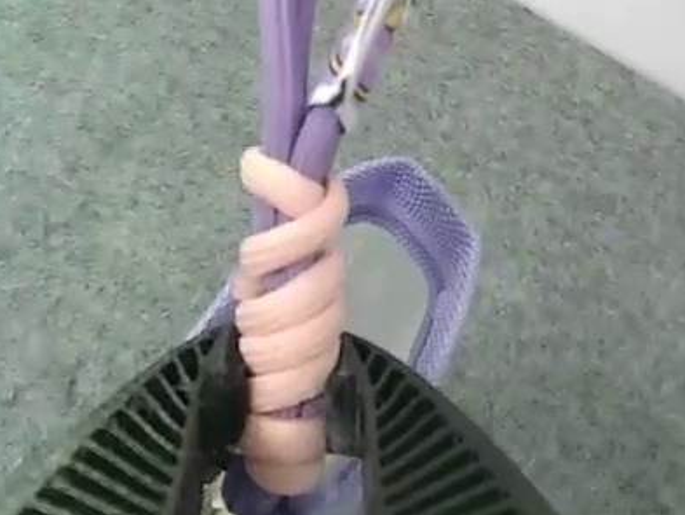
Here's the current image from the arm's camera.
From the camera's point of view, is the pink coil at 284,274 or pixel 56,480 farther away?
The pink coil at 284,274 is deeper.

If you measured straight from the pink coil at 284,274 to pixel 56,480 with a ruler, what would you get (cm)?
Straight line: 3.9cm.

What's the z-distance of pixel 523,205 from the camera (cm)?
The depth is 39.3cm.

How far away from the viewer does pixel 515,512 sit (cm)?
Pixel 515,512 sits about 9.1cm away.

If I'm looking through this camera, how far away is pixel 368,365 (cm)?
It's about 11.5cm away.

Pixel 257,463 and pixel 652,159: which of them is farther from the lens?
I think pixel 652,159.

